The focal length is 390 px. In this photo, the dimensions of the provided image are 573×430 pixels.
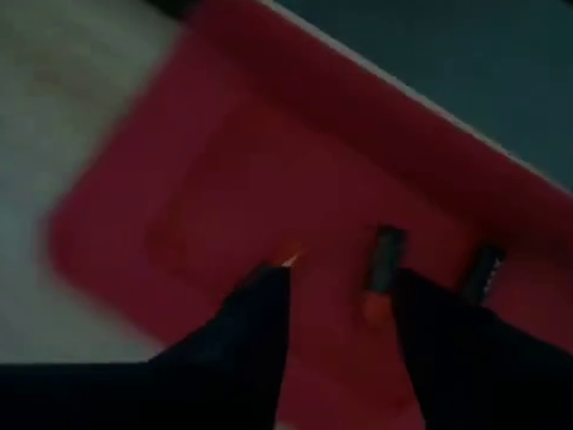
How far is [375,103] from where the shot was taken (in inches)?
6.13

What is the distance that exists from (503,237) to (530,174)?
54 mm

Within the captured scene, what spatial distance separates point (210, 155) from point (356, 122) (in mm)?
79

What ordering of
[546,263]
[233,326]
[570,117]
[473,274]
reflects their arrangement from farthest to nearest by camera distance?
[570,117], [473,274], [546,263], [233,326]

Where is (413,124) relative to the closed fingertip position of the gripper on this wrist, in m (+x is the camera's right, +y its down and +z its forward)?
(0.036, -0.056, 0.046)

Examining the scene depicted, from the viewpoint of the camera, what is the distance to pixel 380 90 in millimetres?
146

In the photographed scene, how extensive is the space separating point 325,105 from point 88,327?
0.160 m

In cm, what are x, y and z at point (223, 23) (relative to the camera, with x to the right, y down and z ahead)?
(-2.5, -7.7, 15.6)

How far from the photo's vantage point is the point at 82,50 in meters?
0.216

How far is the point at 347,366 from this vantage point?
19.3cm

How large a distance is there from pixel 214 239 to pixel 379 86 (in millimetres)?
110

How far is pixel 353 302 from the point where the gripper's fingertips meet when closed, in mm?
94

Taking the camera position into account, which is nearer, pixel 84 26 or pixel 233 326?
pixel 233 326

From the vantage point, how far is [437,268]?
0.644 ft

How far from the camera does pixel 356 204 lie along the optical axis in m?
0.202

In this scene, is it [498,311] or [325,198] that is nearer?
[498,311]

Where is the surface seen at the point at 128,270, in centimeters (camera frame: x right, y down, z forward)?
(-8.0, 2.8, 19.9)

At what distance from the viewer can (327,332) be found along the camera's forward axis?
0.195 metres

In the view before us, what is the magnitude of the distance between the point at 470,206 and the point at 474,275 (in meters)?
0.035

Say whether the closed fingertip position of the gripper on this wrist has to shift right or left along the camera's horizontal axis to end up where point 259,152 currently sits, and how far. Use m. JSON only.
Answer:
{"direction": "left", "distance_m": 0.030}

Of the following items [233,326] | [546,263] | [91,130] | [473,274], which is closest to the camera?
[233,326]

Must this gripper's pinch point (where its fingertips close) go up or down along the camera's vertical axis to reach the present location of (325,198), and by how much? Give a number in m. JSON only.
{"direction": "up", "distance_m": 0.027}

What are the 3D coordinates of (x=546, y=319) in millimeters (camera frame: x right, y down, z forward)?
(105, 42, 149)

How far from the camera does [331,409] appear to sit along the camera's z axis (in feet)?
0.624

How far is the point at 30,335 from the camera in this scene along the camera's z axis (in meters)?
0.197

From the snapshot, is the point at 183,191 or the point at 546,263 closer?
the point at 546,263

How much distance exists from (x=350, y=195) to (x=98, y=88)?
0.484 ft
